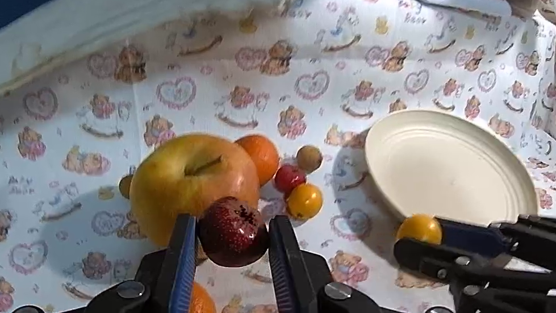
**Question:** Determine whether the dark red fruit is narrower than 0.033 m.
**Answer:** Yes.

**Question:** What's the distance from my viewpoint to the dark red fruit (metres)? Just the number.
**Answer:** 0.113

